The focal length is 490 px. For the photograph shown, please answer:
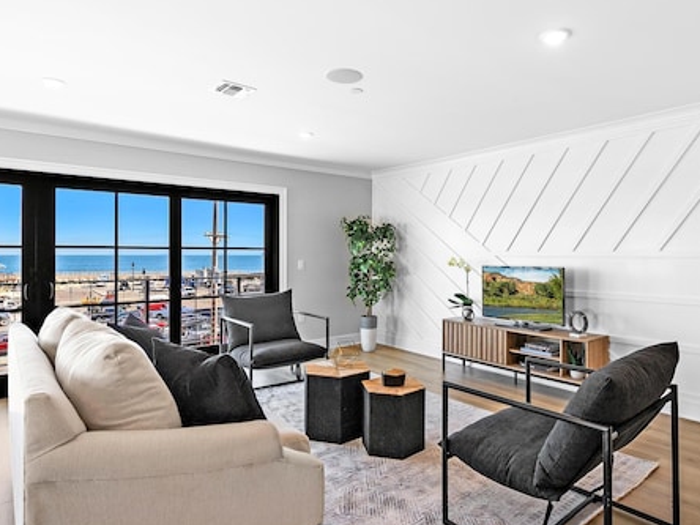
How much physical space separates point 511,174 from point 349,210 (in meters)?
2.26

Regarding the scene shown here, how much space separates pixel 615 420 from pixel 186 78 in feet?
9.85

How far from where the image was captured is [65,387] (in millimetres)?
1836

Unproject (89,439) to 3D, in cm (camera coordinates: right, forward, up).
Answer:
(-78, 155, -53)

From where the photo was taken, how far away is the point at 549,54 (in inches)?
103

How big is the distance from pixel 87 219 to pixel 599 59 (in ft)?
14.5

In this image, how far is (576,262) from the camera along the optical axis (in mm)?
4254

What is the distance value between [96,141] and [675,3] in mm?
4542

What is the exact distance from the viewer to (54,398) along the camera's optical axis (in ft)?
5.03

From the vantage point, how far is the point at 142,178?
4.88m

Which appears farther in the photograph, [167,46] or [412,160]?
[412,160]

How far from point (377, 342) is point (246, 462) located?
4737mm

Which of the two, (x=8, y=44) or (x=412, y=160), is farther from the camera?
(x=412, y=160)

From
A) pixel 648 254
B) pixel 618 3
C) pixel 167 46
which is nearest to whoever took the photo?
pixel 618 3

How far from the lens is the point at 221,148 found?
519cm

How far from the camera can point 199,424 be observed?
1834mm

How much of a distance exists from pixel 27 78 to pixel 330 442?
2.99 meters

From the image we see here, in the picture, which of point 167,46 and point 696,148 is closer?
point 167,46

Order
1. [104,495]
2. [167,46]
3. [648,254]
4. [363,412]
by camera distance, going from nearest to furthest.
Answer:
[104,495] → [167,46] → [363,412] → [648,254]

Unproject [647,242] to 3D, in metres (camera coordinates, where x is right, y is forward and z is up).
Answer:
(2.39, 3.74, 0.17)

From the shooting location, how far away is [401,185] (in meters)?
6.09

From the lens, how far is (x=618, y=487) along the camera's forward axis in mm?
2501

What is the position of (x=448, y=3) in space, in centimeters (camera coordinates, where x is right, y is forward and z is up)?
(45, 213, 116)
